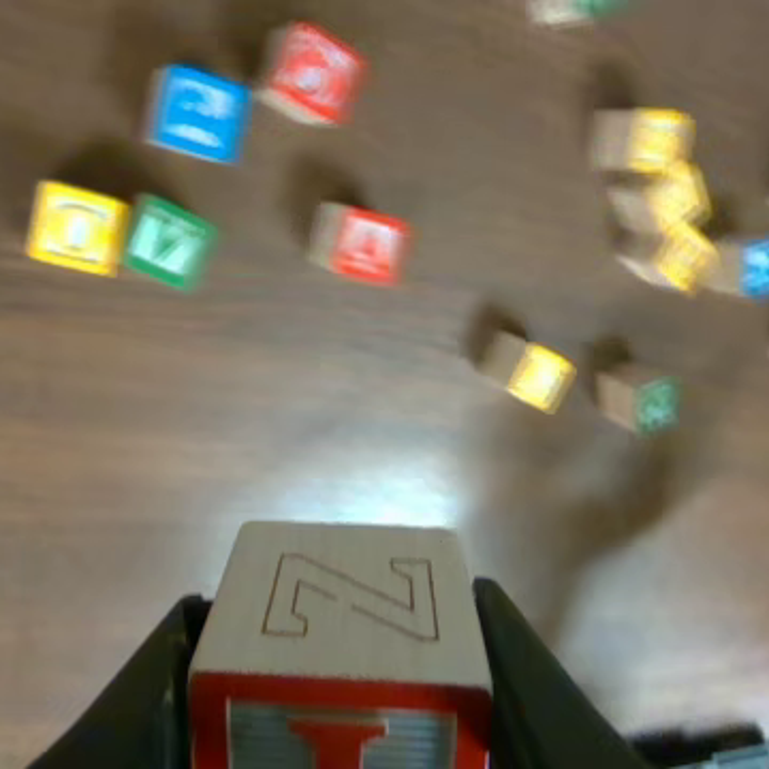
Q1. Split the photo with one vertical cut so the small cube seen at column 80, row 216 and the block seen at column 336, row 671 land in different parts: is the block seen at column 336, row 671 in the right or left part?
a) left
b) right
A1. b)

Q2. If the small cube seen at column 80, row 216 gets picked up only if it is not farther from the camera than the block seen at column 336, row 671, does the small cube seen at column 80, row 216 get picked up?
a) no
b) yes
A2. a)

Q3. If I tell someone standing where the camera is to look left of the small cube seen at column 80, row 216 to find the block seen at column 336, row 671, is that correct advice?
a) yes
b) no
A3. b)

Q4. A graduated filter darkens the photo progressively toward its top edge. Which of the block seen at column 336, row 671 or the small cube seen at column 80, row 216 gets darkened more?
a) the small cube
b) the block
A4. a)

